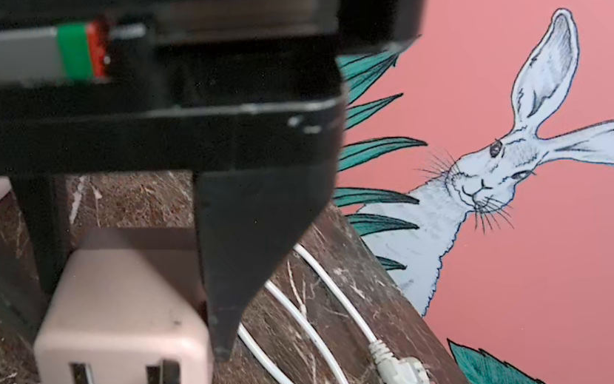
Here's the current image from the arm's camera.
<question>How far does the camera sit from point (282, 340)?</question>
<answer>Roughly 423 millimeters</answer>
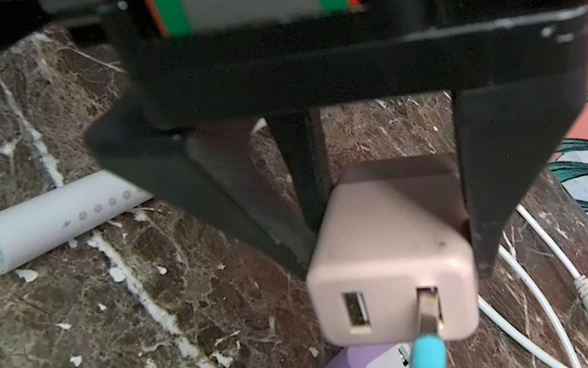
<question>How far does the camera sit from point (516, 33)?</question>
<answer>Roughly 55 millimeters</answer>
